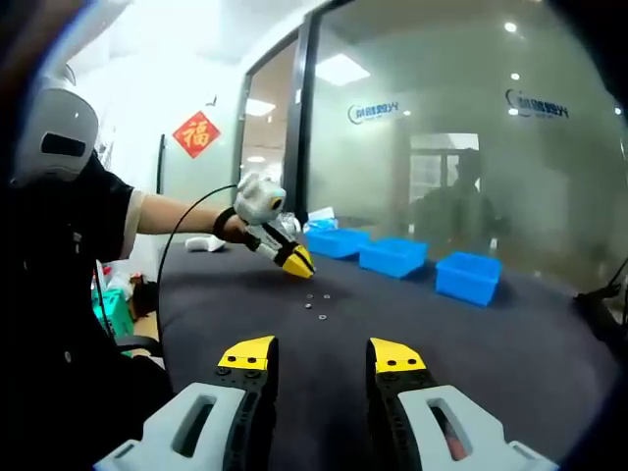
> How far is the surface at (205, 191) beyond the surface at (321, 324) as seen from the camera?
By about 51.3 inches.
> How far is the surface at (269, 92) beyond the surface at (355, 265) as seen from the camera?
By about 33.8 inches.
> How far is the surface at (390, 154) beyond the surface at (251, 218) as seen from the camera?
By about 14.3 inches.
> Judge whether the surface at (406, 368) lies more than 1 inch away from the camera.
Yes.
